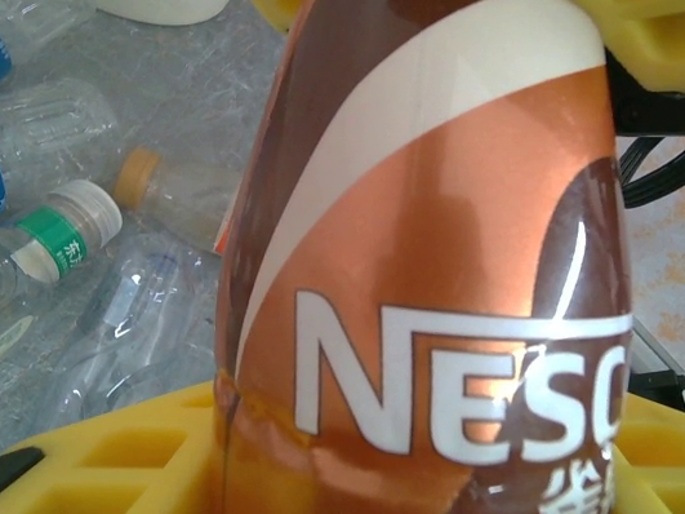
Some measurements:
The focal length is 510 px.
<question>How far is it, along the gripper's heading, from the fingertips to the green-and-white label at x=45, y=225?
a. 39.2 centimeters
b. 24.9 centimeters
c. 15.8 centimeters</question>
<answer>c</answer>
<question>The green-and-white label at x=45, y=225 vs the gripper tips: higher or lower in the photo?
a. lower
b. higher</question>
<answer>b</answer>
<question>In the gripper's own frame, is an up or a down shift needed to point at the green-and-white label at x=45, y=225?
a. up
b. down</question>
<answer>b</answer>
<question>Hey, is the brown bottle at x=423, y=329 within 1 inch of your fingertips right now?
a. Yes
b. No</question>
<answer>b</answer>
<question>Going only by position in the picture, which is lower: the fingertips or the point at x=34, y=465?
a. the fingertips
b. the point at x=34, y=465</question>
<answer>b</answer>
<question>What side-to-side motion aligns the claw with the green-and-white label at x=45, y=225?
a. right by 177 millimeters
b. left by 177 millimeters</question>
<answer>b</answer>
